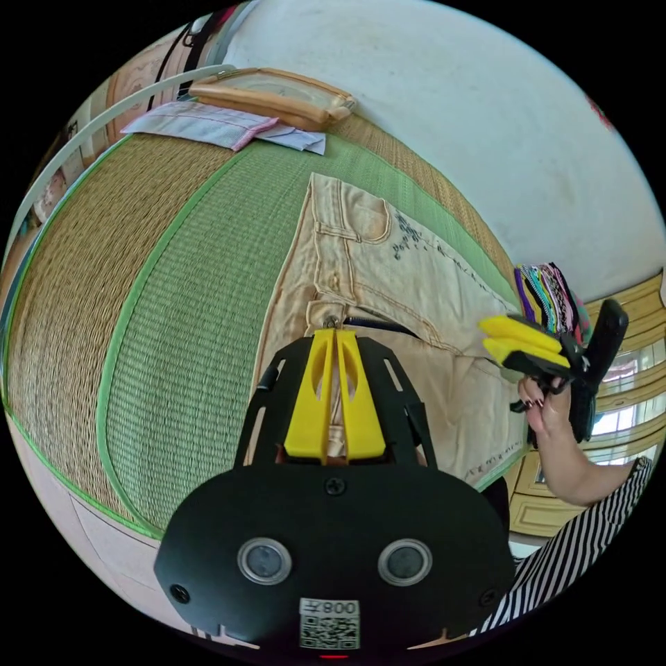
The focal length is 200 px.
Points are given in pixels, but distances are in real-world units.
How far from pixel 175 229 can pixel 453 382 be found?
512 millimetres

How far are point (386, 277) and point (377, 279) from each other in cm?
2.0

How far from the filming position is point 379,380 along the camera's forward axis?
0.09 meters

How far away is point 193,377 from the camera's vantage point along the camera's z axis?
0.543 feet

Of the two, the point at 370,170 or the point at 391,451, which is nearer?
the point at 391,451

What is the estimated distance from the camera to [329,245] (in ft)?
0.89

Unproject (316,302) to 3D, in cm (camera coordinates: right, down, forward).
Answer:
(-2.8, -4.4, 24.1)

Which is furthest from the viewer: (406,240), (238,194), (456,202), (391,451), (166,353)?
(456,202)

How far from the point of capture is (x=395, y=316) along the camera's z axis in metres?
0.30

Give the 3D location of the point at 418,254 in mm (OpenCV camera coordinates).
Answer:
(168, -174, 368)

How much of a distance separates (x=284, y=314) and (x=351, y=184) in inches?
12.68

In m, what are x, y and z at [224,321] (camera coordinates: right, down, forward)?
(-0.123, -0.018, 0.191)

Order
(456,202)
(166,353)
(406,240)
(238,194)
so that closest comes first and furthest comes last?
1. (166,353)
2. (238,194)
3. (406,240)
4. (456,202)

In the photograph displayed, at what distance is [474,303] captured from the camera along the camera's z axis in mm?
460

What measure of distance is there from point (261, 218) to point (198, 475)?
32.4cm

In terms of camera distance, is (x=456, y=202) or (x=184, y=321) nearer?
(x=184, y=321)

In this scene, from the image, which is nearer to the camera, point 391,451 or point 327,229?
point 391,451

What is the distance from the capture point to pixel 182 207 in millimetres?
181

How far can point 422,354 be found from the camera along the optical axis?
303 mm

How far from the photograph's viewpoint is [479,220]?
28.18 inches

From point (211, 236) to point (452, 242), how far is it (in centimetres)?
59.8

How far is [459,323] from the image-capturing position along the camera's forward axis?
1.252 ft

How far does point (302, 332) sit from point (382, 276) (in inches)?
6.65
